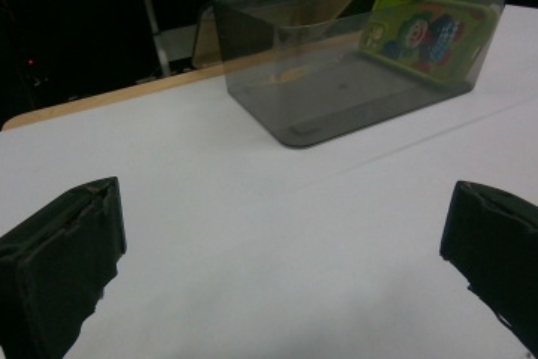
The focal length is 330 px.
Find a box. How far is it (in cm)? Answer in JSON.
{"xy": [332, 69], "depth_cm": 24.3}
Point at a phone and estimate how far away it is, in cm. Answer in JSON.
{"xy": [425, 36], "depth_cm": 26.2}
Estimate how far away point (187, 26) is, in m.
1.620
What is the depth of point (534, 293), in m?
0.064
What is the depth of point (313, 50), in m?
0.229
